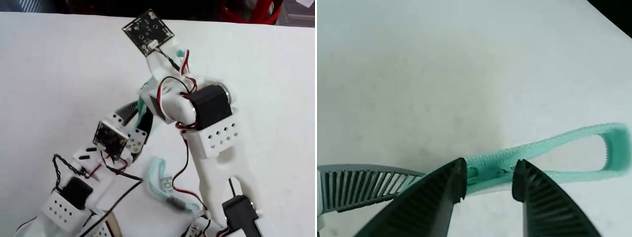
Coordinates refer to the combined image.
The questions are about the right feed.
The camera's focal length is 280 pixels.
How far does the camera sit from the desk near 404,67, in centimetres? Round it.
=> 33
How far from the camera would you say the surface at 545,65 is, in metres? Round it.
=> 0.35
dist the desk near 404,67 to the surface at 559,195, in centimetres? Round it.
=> 27
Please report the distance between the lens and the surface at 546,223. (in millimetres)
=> 89
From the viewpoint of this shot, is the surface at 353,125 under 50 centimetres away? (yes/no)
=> yes
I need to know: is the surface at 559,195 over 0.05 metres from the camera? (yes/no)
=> yes
